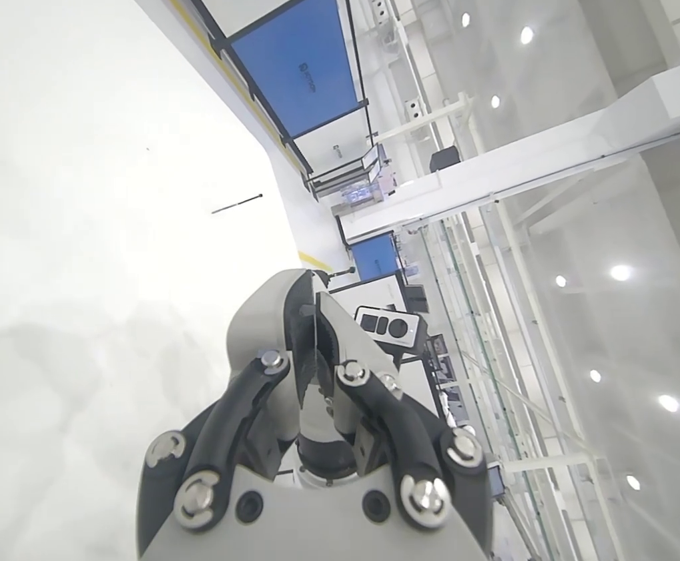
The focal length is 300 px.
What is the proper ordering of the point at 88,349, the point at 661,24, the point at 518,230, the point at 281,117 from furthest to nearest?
1. the point at 518,230
2. the point at 661,24
3. the point at 281,117
4. the point at 88,349

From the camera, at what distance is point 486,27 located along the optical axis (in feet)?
12.630

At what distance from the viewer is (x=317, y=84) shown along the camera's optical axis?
2.157 meters

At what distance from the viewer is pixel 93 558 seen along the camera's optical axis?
14.7 centimetres

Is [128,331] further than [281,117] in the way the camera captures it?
No

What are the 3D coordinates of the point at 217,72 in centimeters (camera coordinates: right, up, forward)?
(-74.7, 125.5, 172.5)

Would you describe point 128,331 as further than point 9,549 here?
Yes

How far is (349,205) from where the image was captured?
3.596 m

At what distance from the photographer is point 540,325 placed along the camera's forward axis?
4.163 metres

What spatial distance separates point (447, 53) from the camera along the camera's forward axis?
436.5cm

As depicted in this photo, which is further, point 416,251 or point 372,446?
point 416,251

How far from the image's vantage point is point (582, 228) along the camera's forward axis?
3590mm

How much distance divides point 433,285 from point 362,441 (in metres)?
4.576

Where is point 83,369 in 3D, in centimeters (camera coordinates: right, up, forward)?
(-16.1, -5.5, 16.9)

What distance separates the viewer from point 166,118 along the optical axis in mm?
323

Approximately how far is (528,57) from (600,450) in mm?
4746

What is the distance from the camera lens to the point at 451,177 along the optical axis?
3093 mm

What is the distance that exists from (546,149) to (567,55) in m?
1.203

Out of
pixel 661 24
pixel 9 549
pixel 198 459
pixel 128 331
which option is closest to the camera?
pixel 198 459

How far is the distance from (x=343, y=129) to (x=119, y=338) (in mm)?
2854

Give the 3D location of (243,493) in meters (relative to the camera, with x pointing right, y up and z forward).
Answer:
(-0.021, -0.045, 0.061)

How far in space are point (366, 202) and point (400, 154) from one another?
1.284 meters

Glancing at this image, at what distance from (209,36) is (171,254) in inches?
82.89
